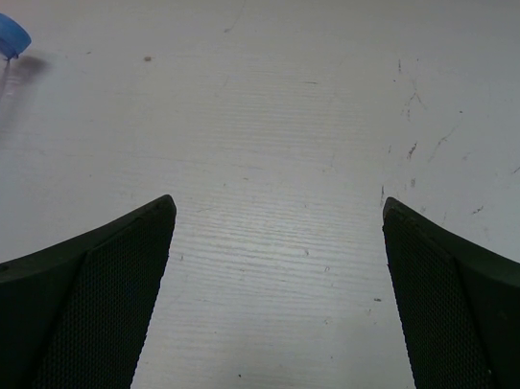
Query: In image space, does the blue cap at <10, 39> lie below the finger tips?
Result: No.
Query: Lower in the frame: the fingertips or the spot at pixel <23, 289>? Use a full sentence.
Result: The spot at pixel <23, 289> is lower in the frame.
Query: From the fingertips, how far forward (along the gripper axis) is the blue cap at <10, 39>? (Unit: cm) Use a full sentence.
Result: The fingertips would come level with the blue cap at <10, 39> after a forward move of 17.6 centimeters.
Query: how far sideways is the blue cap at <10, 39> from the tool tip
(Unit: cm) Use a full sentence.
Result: Relative to the jaws, the side-to-side position of the blue cap at <10, 39> is 21.6 centimeters to the left.
